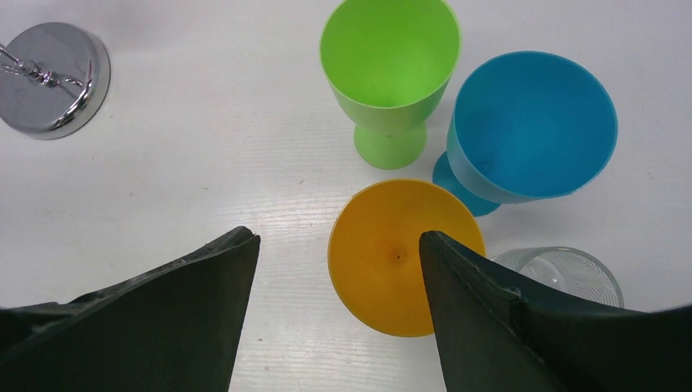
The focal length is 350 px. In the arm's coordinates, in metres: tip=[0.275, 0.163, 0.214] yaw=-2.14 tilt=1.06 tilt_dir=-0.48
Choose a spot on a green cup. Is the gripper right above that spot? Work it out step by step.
Green cup: pixel (390, 45)
Where the gripper would land: (358, 245)
Offset right in the image ≈ 0.024 m
Offset up in the image ≈ 0.142 m
Image right, in the arm's axes = (cos(yaw), sin(yaw)) = (cos(-2.14), sin(-2.14)) = (-0.539, -0.842)
Image up, in the arm's axes = (-sin(yaw), cos(yaw)) = (0.842, -0.539)
Move = offset right · image right + offset up · image up = 0.024 · (-0.539, -0.842) + 0.142 · (0.842, -0.539) = (0.107, -0.097) m
New position = tip + move = (0.275, 0.163) + (0.107, -0.097) = (0.382, 0.066) m
Length of the move = √(0.107² + (-0.097)²) = 0.144 m
Lined up (within 0.02 m)? 0.144 ≥ 0.02, so no
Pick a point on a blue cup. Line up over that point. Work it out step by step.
Blue cup: pixel (532, 135)
Where the gripper would land: (358, 245)
Offset right in the image ≈ 0.124 m
Offset up in the image ≈ 0.079 m
Image right, in the arm's axes = (cos(yaw), sin(yaw)) = (cos(-2.14), sin(-2.14)) = (-0.539, -0.842)
Image up, in the arm's axes = (-sin(yaw), cos(yaw)) = (0.842, -0.539)
Move = offset right · image right + offset up · image up = 0.124 · (-0.539, -0.842) + 0.079 · (0.842, -0.539) = (0.000, -0.147) m
New position = tip + move = (0.275, 0.163) + (0.000, -0.147) = (0.275, 0.016) m
Length of the move = √(0.000² + (-0.147)²) = 0.147 m
Lined up before moving (within 0.02 m)? 0.147 ≥ 0.02, so no
